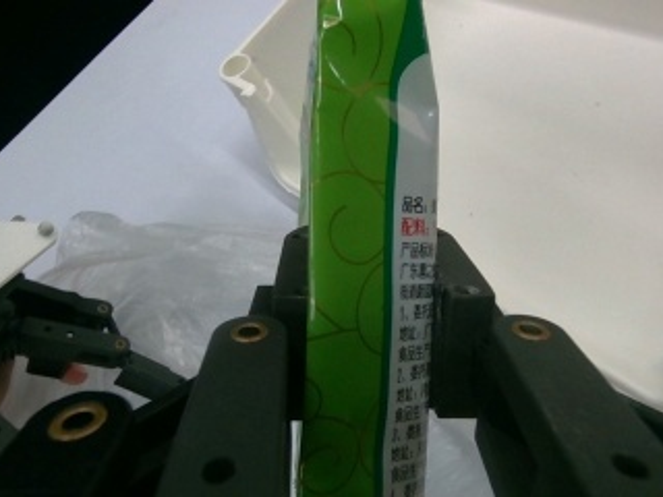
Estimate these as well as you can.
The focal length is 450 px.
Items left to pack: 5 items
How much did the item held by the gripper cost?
Can't tell from the photo
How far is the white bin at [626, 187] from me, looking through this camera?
22.9 cm from the camera.
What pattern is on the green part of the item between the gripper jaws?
Thin curling swirls
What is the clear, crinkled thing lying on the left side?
A plastic bag
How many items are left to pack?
5 items
